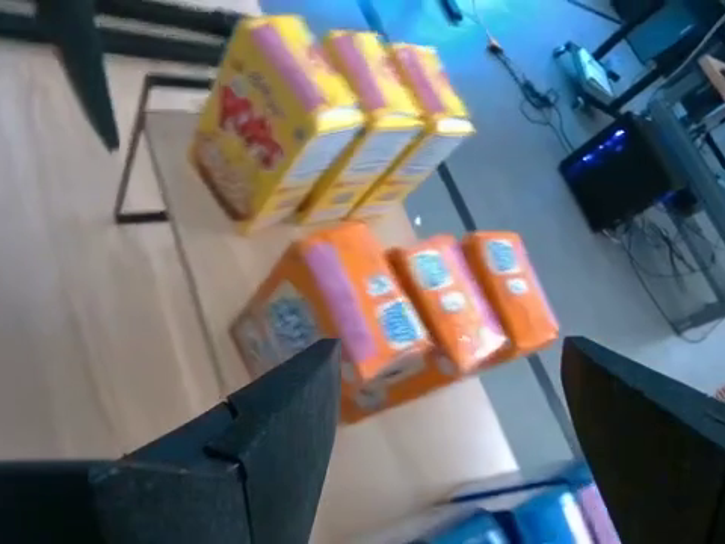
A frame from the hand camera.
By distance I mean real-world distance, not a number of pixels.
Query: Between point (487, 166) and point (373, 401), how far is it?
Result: 229.3 centimetres
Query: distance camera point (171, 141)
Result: 35.6 centimetres
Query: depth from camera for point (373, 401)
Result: 28.5 centimetres
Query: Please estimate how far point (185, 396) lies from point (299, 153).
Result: 25.4 centimetres
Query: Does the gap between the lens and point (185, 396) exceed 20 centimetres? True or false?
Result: true
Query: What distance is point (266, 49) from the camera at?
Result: 26.5 centimetres
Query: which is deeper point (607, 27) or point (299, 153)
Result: point (607, 27)
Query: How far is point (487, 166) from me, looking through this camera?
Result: 240.9 centimetres
